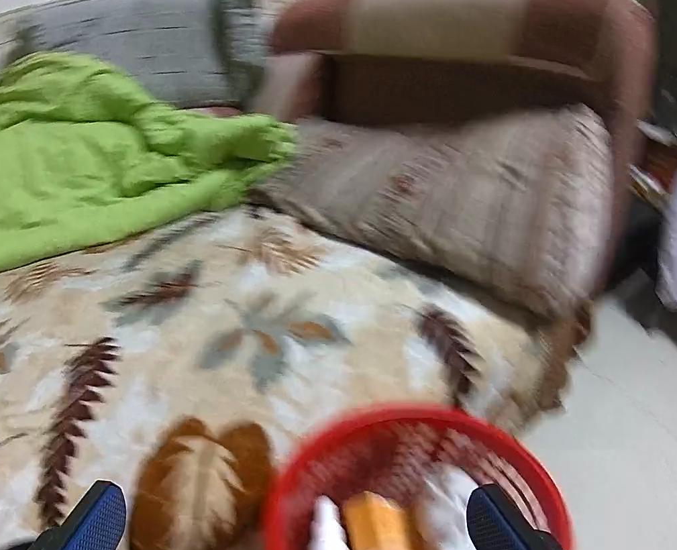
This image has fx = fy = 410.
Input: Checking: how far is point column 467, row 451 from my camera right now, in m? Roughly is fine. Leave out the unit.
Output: 0.30
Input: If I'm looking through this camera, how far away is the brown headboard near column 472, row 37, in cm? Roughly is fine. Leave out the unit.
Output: 61
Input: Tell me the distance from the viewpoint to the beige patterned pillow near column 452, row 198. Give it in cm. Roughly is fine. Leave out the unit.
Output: 55
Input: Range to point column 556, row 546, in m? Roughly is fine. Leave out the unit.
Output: 0.07
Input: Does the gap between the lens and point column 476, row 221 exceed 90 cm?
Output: no
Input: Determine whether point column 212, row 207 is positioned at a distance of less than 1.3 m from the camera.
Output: yes
